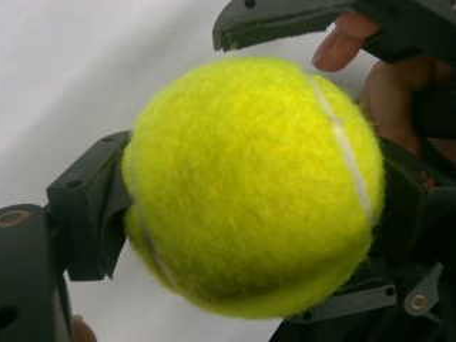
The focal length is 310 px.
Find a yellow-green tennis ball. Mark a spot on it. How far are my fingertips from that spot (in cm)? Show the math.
Where the fingertips would meet: at (241, 157), depth ≈ 10.8 cm
Yellow-green tennis ball: at (254, 161), depth ≈ 5.2 cm
Ahead = object depth − fingertip depth = 5.2 − 10.8 = -5.6 cm
Right of the fingertips ≈ 0.0 cm
Down from the fingertips ≈ 0.3 cm
Total distance = √(ahead² + right² + down²) = √((-5.6)² + 0.0² + 0.3²) = 5.6 cm
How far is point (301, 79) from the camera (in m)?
0.061
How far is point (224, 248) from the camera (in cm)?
5.4
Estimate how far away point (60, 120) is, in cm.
14.4
